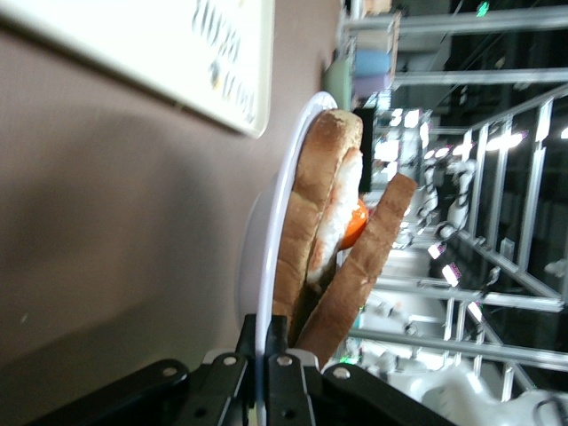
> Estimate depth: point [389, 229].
17.6 centimetres
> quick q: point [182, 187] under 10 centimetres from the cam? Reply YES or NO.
NO
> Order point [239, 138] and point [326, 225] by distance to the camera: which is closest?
point [326, 225]
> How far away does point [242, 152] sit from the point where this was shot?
34.7 centimetres
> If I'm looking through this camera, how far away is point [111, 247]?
17.5 centimetres
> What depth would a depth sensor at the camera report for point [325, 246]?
17.6 centimetres
